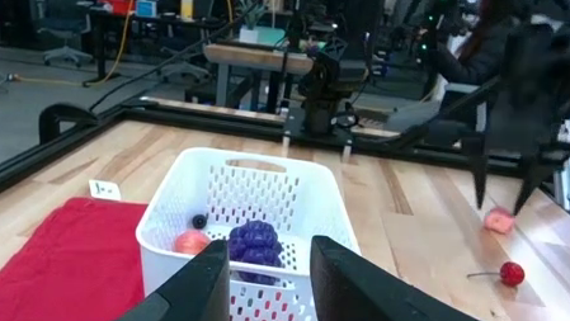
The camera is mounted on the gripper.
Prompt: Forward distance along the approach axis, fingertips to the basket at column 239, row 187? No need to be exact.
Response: The basket at column 239, row 187: 13in.

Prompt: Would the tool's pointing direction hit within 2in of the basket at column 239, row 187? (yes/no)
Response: No.

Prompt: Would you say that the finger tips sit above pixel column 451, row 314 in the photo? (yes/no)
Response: Yes.

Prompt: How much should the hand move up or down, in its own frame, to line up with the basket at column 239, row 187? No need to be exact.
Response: The gripper should go 4in down.

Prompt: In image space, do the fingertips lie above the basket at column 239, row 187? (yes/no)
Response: No.

